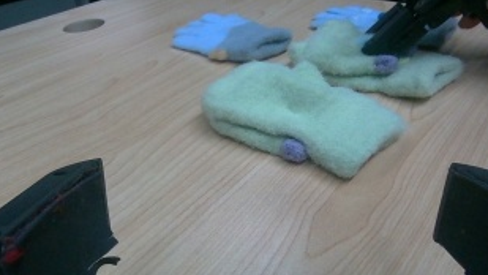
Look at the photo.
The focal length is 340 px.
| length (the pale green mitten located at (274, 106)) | 11 cm |
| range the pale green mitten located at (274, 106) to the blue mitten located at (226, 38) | 14 cm |
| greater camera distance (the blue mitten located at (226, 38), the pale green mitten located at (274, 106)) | The blue mitten |
